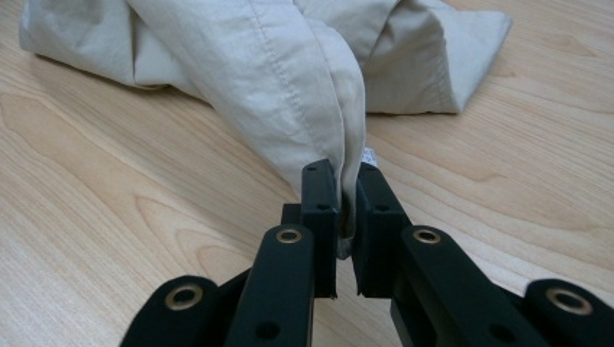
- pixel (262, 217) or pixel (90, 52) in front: Pixel (262, 217).
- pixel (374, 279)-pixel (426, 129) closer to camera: Pixel (374, 279).
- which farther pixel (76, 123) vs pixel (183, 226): Pixel (76, 123).
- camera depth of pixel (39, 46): 205 mm.
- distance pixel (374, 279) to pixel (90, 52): 212 mm.
